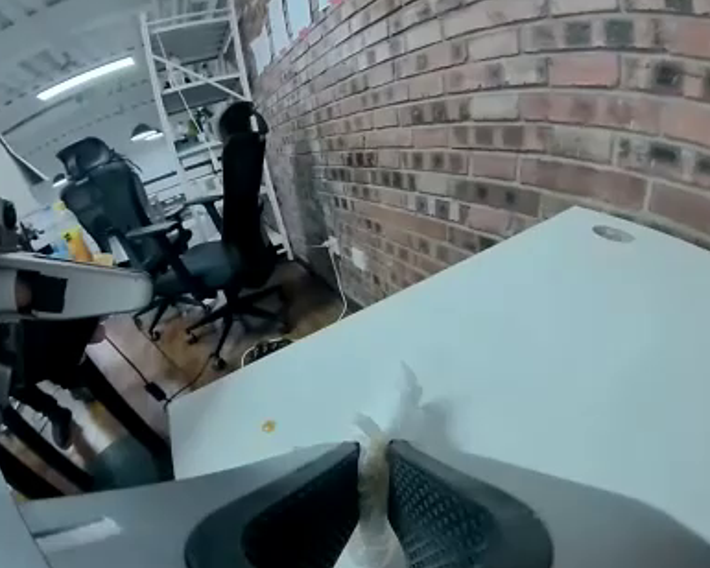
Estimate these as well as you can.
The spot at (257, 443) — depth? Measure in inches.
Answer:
Roughly 5.3 inches.
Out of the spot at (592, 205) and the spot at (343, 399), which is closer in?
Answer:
The spot at (343, 399) is in front.
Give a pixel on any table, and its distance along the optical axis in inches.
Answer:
(611, 342), 5.8 inches
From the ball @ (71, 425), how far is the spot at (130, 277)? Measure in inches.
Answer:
I can't find the ball in this picture.
